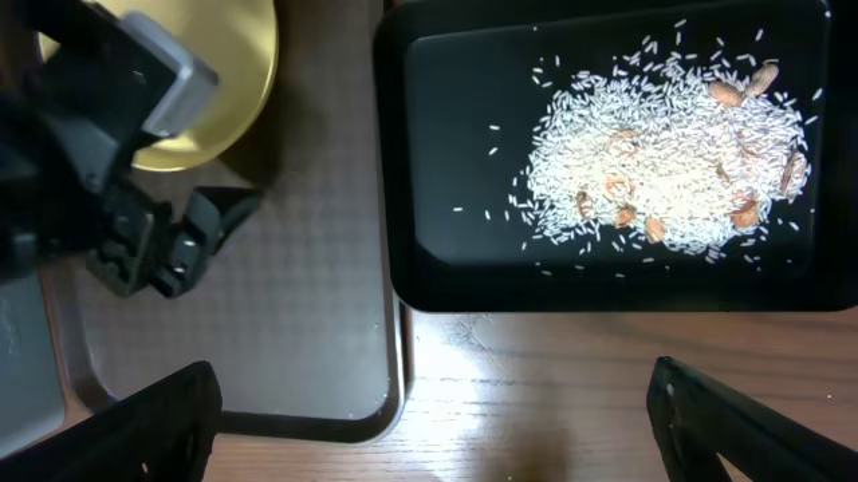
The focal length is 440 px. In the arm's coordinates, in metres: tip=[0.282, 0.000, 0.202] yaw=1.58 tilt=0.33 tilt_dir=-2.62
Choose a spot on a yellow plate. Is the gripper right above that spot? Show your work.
Yellow plate: at (224, 28)
Spot straight below the gripper: (477, 248)
Offset right in the picture ≈ -0.184 m
Offset up in the picture ≈ 0.153 m
Picture right, in the arm's axes = (cos(yaw), sin(yaw)) = (cos(1.58), sin(1.58)) = (-0.009, 1.000)
Picture up, in the arm's axes = (-sin(yaw), cos(yaw)) = (-1.000, -0.009)
Move = offset right × picture right + offset up × picture up = -0.184 × (-0.009, 1.000) + 0.153 × (-1.000, -0.009) = (-0.151, -0.185) m
Goal = tip + move = (0.282, 0.000) + (-0.151, -0.185) = (0.131, -0.185) m
Length of the move = √((-0.151)² + (-0.185)²) = 0.239 m
Lined up (within 0.02 m)? 0.239 ≥ 0.02, so no
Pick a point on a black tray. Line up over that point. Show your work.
Black tray: at (460, 48)
Spot straight below the gripper: (477, 248)
Offset right in the picture ≈ -0.015 m
Offset up in the picture ≈ 0.132 m
Picture right, in the arm's axes = (cos(yaw), sin(yaw)) = (cos(1.58), sin(1.58)) = (-0.009, 1.000)
Picture up, in the arm's axes = (-sin(yaw), cos(yaw)) = (-1.000, -0.009)
Move = offset right × picture right + offset up × picture up = -0.015 × (-0.009, 1.000) + 0.132 × (-1.000, -0.009) = (-0.132, -0.016) m
Goal = tip + move = (0.282, 0.000) + (-0.132, -0.016) = (0.150, -0.016) m
Length of the move = √((-0.132)² + (-0.016)²) = 0.133 m
Lined up before the move (within 0.02 m)? 0.133 ≥ 0.02, so no
